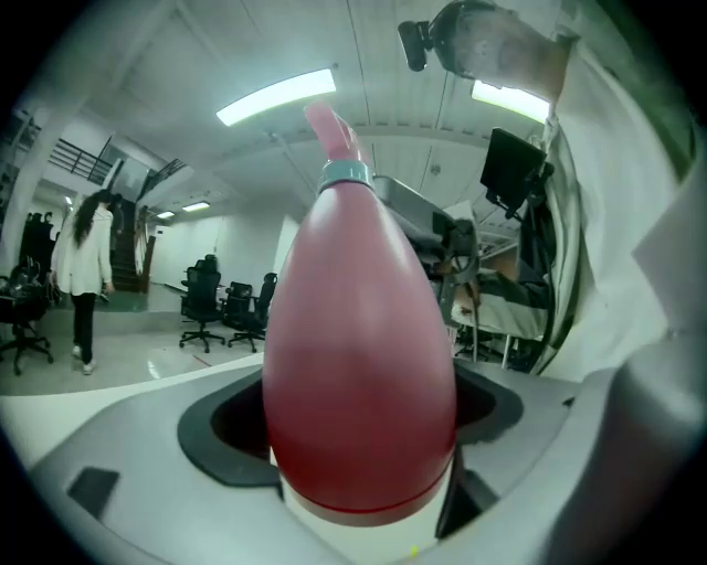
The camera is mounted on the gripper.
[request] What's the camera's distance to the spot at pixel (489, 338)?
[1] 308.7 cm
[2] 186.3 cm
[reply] 1
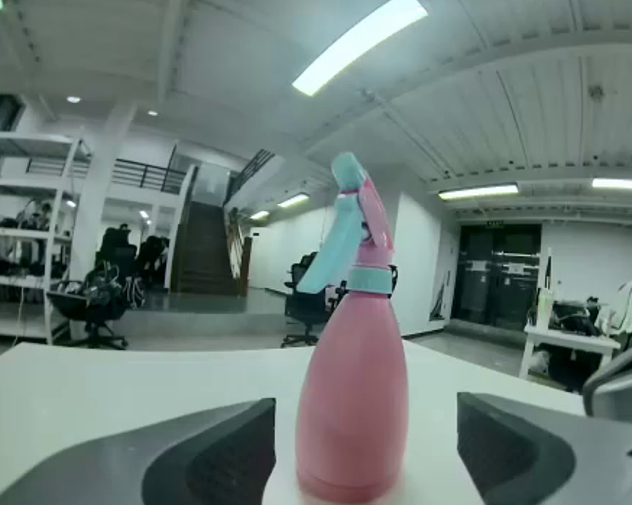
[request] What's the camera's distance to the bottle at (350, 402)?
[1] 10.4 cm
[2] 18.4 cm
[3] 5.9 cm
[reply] 1
